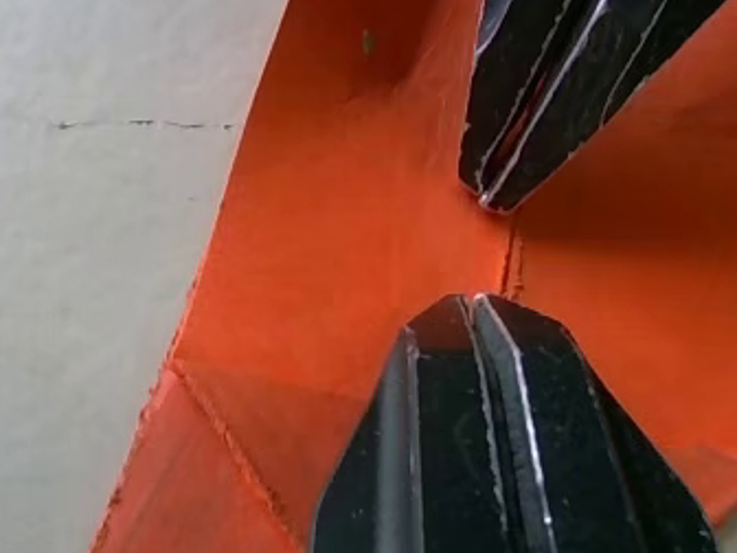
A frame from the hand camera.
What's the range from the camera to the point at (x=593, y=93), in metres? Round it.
0.10 m

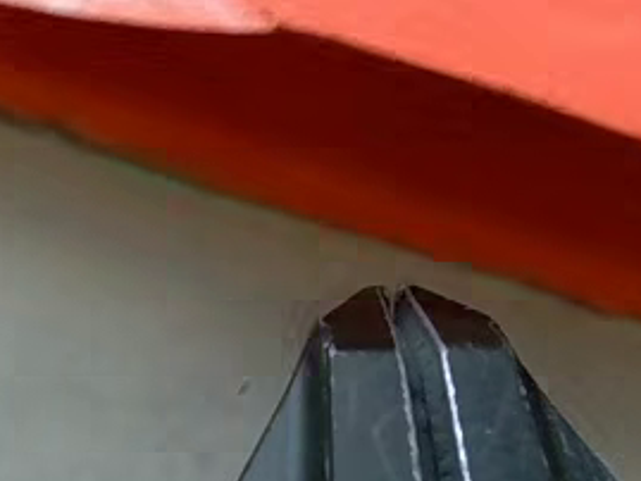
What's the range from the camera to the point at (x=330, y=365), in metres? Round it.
0.08 m

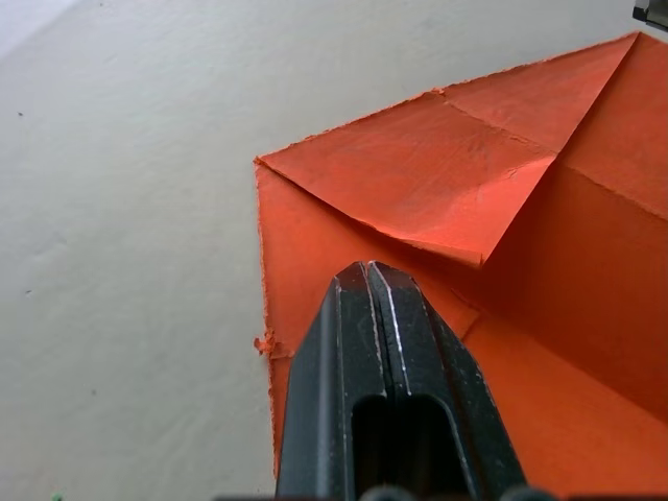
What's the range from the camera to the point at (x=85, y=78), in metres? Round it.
0.13 m

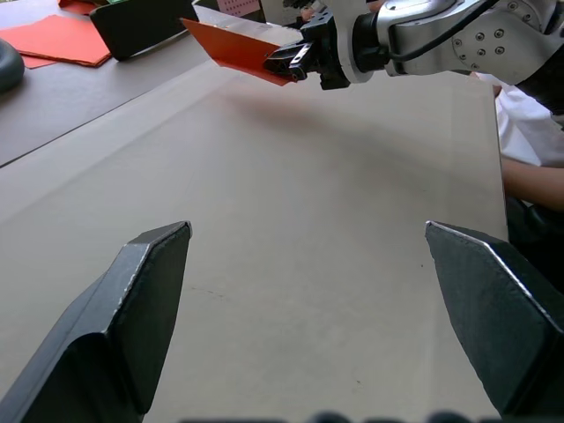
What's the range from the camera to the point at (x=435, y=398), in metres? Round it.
0.18 m

